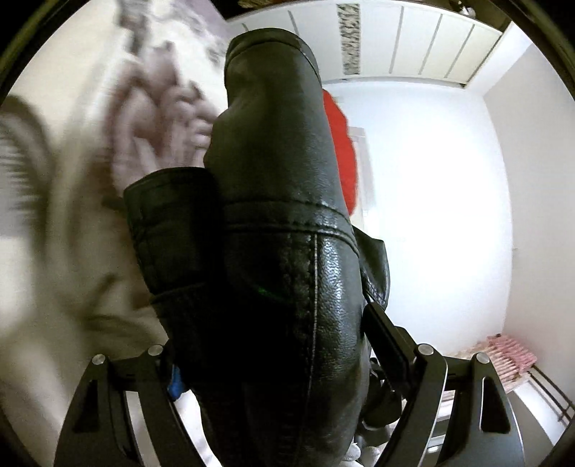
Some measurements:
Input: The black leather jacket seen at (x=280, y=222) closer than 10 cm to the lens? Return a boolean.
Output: true
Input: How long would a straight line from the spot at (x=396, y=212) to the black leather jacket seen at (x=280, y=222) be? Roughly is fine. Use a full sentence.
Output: Between the spot at (x=396, y=212) and the black leather jacket seen at (x=280, y=222), the distance is 163 cm.
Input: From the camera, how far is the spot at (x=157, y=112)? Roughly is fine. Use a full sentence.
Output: In camera coordinates, the spot at (x=157, y=112) has a depth of 27 cm.
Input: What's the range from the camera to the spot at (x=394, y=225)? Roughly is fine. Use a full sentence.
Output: From the viewpoint of this photo, the spot at (x=394, y=225) is 150 cm away.
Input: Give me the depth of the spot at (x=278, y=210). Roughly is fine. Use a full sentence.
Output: The spot at (x=278, y=210) has a depth from the camera of 8 cm.
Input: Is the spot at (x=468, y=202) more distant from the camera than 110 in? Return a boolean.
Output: false
